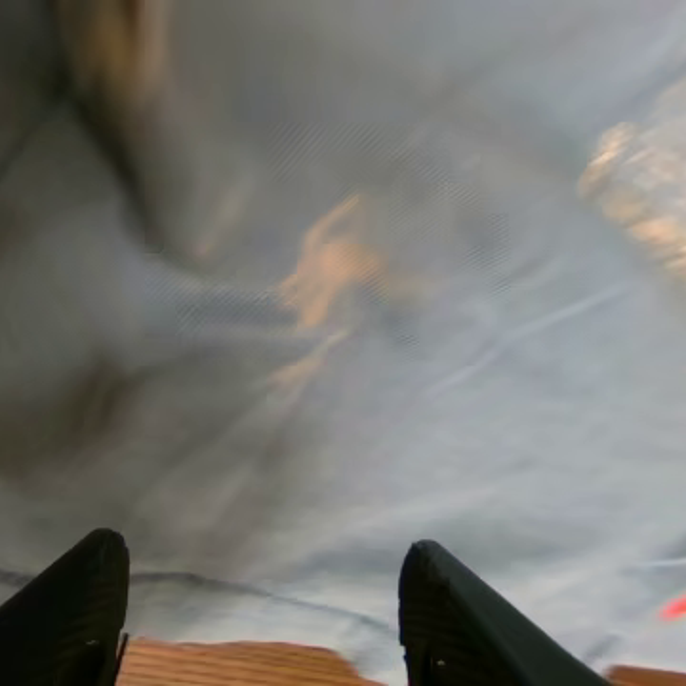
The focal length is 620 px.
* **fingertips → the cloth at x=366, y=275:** 0.059 meters
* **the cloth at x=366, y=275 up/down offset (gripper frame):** up: 0.030 meters
